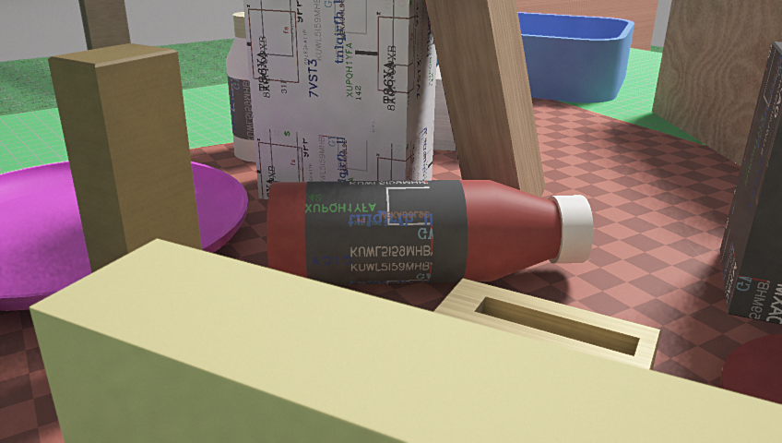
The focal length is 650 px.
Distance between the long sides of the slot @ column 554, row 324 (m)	0.012
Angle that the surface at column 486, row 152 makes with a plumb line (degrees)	0
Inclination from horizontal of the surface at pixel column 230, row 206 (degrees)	29
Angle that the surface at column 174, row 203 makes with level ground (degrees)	90
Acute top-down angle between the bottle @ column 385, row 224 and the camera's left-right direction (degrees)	3
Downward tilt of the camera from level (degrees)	25
